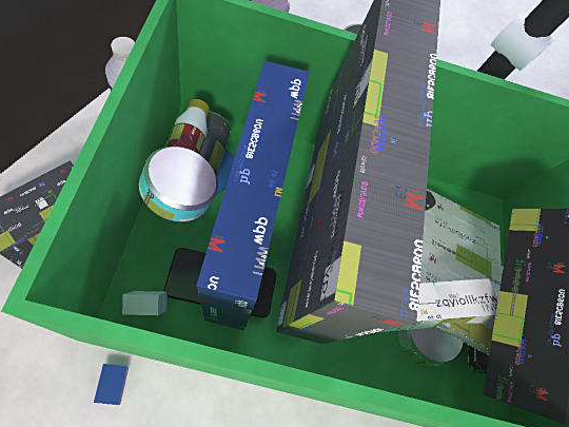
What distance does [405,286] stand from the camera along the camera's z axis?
0.840 ft

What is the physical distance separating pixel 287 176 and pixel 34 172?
1.233ft

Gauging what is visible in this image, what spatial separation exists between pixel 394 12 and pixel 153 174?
0.28 meters

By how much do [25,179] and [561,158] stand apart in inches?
30.37

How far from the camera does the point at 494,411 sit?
1.838ft

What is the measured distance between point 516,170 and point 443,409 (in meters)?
0.45

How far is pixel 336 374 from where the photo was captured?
53.4 centimetres

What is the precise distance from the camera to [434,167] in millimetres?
669

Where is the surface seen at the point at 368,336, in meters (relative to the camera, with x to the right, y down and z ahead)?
(0.118, 0.174, 0.564)

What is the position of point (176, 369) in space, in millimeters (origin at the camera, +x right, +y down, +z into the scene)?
(-138, 199, 496)

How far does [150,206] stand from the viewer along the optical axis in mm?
427

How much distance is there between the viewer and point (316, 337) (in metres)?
0.40

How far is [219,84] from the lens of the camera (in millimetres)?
590

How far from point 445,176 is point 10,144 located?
30.18 inches

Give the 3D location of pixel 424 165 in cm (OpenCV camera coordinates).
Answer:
(10.1, -3.5, 29.5)

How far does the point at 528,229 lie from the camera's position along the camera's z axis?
1.475 ft

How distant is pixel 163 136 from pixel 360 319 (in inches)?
17.24

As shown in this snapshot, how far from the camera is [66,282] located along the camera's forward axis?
36.8 centimetres
